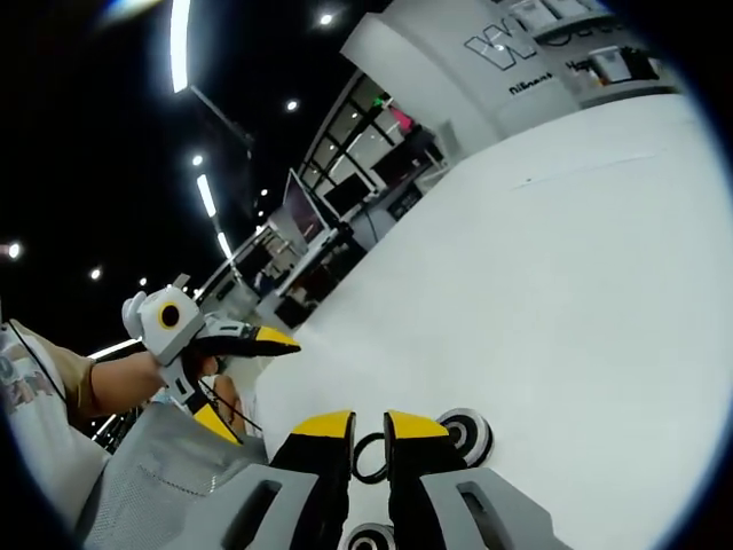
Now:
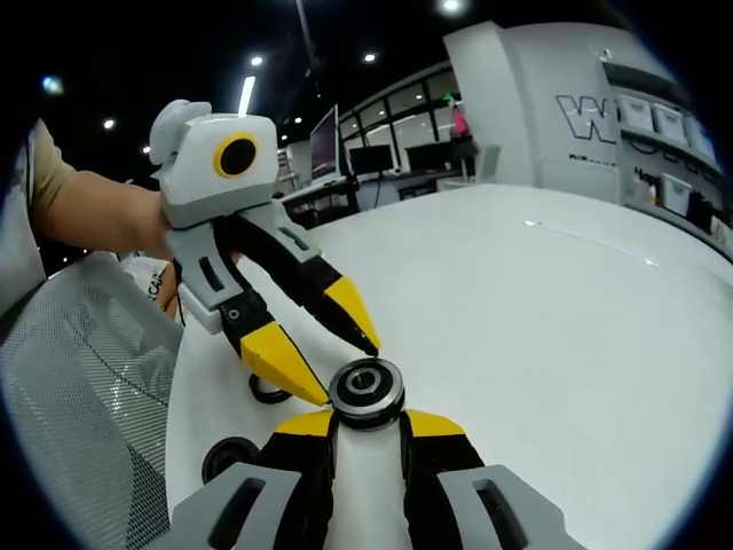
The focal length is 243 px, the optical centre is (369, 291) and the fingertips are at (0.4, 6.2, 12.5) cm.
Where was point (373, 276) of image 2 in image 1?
[396, 310]
